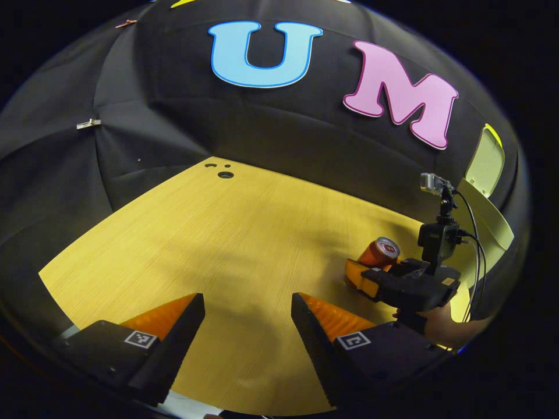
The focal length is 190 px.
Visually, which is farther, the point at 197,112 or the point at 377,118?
the point at 197,112

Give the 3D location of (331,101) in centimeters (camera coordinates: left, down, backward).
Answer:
(-16.0, -34.3, -43.3)

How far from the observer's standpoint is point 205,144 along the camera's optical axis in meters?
0.624

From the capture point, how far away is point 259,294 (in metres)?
0.274

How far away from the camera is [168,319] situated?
8.5cm

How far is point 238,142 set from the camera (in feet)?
1.974

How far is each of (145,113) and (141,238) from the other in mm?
557

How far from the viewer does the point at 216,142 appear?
0.613m

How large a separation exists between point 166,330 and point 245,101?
61.5 cm

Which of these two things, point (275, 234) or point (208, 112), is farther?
point (208, 112)

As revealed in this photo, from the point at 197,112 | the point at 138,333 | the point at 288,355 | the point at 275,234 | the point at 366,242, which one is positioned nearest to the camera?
the point at 138,333

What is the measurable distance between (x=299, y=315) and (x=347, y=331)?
52mm

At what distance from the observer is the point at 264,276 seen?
1.009 feet

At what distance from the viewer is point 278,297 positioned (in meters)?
0.278

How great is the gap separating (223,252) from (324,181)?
0.451m

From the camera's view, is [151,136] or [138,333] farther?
[151,136]

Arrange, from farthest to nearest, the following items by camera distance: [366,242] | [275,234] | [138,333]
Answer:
1. [366,242]
2. [275,234]
3. [138,333]

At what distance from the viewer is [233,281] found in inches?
11.17

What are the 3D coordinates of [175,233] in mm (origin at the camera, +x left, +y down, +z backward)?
(212, 56, -337)

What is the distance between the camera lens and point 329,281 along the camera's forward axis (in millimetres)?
329

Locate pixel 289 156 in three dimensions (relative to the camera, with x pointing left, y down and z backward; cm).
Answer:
(-3.8, -19.9, -60.2)

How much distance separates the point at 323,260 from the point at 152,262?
1.110 feet

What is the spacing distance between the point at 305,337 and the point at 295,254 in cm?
27.0
